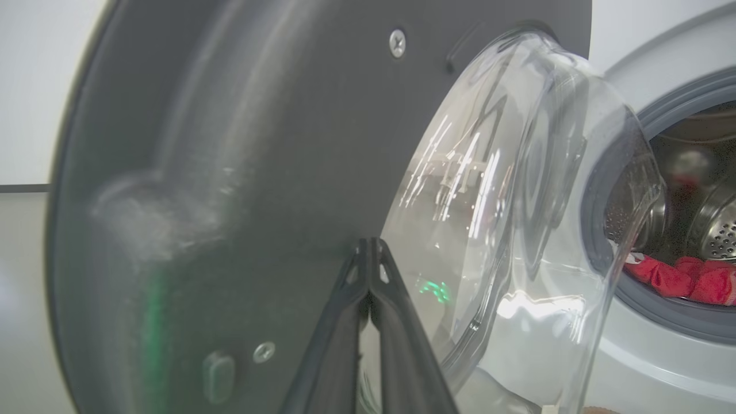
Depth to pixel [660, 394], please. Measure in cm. It's about 40.0 cm away.
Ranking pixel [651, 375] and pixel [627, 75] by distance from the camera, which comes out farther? Probably pixel [651, 375].
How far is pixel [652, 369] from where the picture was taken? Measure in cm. Approximately 40.0 cm.
